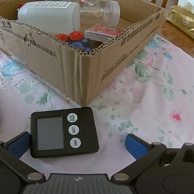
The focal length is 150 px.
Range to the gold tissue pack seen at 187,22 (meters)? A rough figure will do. 0.32 m
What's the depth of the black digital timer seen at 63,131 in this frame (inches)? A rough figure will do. 6 in
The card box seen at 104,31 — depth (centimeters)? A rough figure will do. 19 cm
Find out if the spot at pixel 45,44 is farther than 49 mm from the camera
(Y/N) Y
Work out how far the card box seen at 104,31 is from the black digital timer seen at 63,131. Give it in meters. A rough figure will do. 0.14 m
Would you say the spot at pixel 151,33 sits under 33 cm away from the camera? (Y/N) Y
